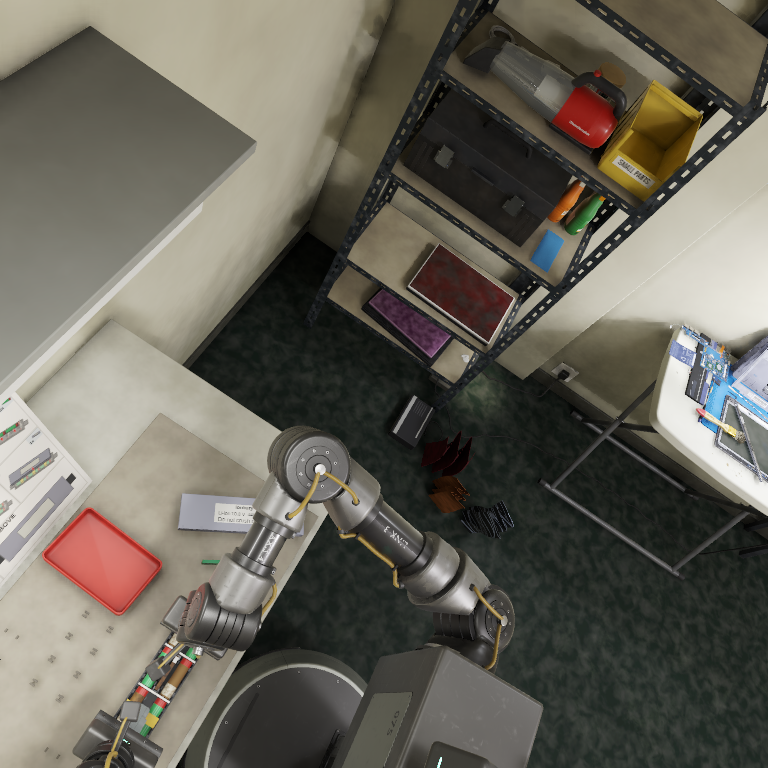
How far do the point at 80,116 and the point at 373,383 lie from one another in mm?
1867

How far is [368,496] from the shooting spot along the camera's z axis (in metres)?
0.912

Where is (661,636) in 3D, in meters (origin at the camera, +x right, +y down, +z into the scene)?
(1.060, 0.965, 2.491)

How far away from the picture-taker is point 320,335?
2.526 metres

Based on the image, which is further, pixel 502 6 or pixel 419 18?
pixel 419 18

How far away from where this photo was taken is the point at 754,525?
2810 mm

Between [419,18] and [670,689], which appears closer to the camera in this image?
[419,18]

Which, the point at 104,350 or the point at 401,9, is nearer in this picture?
the point at 104,350

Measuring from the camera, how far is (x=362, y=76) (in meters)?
2.023

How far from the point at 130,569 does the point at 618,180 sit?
4.408ft

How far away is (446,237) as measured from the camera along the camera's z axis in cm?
238.5

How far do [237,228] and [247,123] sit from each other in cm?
44.9

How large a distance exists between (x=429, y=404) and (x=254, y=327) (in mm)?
736

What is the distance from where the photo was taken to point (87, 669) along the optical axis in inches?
42.39

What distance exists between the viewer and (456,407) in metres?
2.605

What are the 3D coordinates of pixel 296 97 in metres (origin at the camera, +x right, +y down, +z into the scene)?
(-0.211, -0.692, 1.576)

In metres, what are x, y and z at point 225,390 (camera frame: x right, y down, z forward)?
(-0.558, 0.023, 2.297)

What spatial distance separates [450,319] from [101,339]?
115.6cm

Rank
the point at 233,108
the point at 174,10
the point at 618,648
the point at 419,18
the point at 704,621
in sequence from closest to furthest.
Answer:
the point at 174,10 < the point at 233,108 < the point at 419,18 < the point at 618,648 < the point at 704,621

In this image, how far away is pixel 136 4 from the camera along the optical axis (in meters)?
0.807

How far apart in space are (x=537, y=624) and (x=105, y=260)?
2.128m

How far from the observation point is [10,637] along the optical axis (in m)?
1.059

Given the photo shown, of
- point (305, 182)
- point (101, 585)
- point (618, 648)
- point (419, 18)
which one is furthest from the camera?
point (618, 648)
